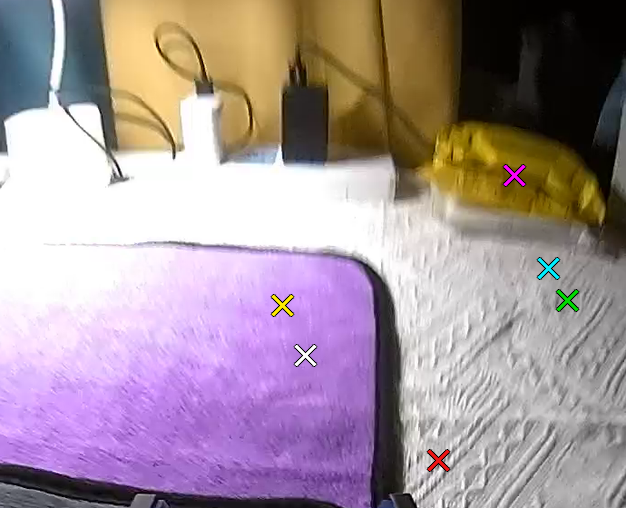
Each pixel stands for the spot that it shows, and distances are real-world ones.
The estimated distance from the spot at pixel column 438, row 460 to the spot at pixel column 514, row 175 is 25cm.
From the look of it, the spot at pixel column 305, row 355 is 28cm from the camera.
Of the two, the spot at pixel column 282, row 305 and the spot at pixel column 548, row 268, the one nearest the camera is the spot at pixel column 282, row 305.
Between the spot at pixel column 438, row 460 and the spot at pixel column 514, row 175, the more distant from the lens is the spot at pixel column 514, row 175.
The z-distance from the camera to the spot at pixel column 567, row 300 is 34cm.
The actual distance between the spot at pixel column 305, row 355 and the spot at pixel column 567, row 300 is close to 19cm.
